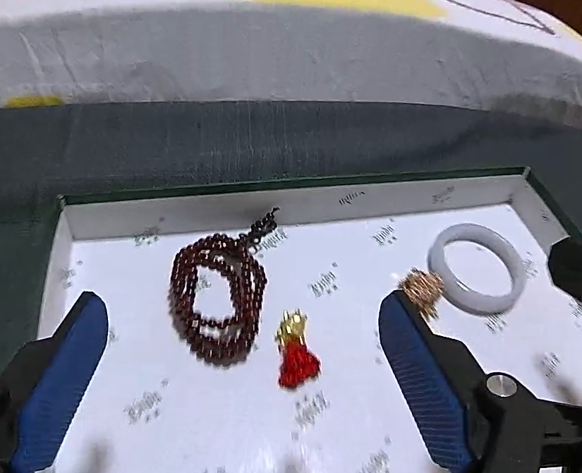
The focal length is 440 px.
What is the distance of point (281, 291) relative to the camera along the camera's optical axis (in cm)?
23.8

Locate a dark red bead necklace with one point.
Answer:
[219, 292]

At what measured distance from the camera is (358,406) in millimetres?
197

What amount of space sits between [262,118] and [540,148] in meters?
0.30

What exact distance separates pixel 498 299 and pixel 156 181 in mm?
243

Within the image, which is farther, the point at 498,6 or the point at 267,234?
the point at 498,6

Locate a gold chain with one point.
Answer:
(421, 289)

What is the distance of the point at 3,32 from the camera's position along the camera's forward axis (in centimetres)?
33.5

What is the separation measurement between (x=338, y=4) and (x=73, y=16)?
0.27 m

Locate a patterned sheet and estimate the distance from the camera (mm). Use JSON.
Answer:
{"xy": [173, 13], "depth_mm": 361}

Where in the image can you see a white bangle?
[477, 278]

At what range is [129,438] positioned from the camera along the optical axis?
17.0 centimetres

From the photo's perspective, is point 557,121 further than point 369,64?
Yes

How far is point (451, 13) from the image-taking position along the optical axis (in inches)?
16.99

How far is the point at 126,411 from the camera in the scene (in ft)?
0.58

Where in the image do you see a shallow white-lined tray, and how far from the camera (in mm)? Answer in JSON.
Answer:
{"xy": [530, 199], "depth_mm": 296}

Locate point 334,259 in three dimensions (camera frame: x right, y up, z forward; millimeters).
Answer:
(26, -14, 258)

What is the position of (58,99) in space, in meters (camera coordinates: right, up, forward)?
(-0.231, 0.133, 0.373)

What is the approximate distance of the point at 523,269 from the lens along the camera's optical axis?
259mm

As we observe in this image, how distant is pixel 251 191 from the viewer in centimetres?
24.8

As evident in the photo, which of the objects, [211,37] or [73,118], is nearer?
[73,118]

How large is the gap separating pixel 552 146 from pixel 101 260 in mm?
461
